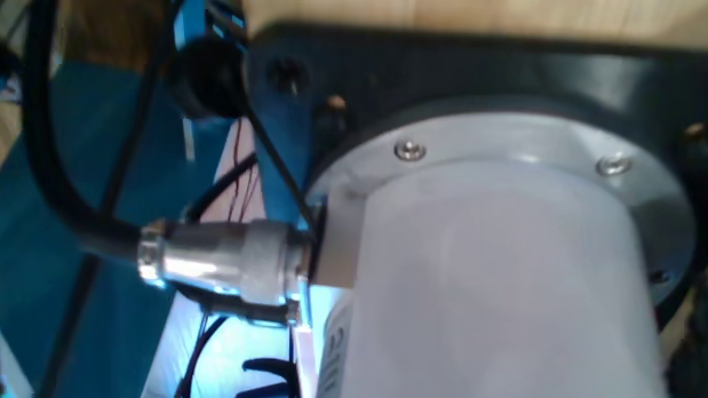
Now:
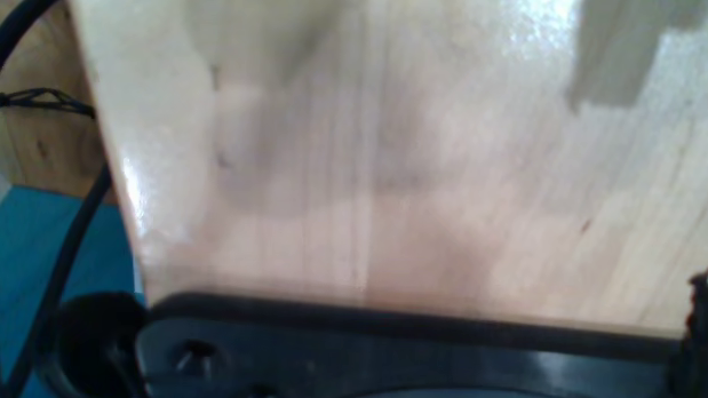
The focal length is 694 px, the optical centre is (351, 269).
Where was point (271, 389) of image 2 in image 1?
[342, 103]
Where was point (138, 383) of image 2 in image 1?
[244, 100]
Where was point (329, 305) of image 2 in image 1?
[386, 26]
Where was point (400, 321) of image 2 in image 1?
[440, 38]
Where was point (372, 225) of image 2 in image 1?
out of view
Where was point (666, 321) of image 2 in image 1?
[641, 27]
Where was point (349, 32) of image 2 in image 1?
out of view
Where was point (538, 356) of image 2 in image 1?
[543, 59]
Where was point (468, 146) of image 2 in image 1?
out of view
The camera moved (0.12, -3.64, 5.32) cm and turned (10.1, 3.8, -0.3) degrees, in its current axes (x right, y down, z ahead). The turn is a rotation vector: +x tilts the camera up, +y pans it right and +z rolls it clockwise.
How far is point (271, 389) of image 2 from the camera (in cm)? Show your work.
In image 1: (342, 103)
Lens distortion: small
Corrected for the turn = (342, 103) rotated by (-10.1, -3.8, 0.3) degrees = (297, 228)
Shift in y = 228 − 389 = -161 px
Pixels from centre = 228 − 269 = -41 px
Depth = (focal length × move down − pixels from centre × move ahead) ÷ shift = (694 × (-3.64) − (-41) × 5.32) ÷ (-161) = (-2526.16 − (-218.12)) ÷ (-161) = -2308.04 ÷ (-161) = 14.3 cm
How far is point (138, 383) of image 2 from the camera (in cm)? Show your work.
In image 1: (244, 100)
Lens distortion: small
Corrected for the turn = (244, 100) rotated by (-10.1, -3.8, 0.3) degrees = (200, 224)
Shift in y = 224 − 383 = -159 px
Pixels from centre = 224 − 269 = -45 px
Depth = (focal length × move down − pixels from centre × move ahead) ÷ shift = (694 × (-3.64) − (-45) × 5.32) ÷ (-159) = (-2526.16 − (-239.4)) ÷ (-159) = -2286.76 ÷ (-159) = 14.4 cm
